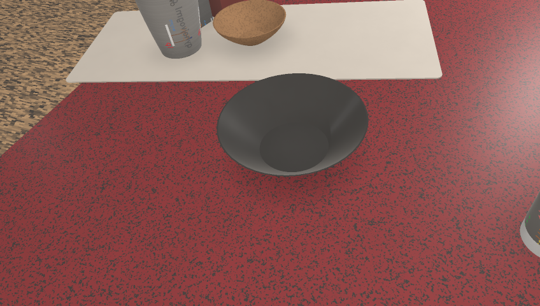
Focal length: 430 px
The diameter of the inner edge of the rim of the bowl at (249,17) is 11.3 cm.
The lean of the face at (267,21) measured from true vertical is 50°.
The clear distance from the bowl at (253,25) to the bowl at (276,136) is 12.2 cm.
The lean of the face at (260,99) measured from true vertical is 43°.
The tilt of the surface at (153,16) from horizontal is 84°.
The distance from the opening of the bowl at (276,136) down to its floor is 4.5 cm.
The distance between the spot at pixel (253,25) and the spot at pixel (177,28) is 13.8 cm.
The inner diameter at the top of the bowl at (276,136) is 16.9 cm.
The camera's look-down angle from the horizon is 46°.
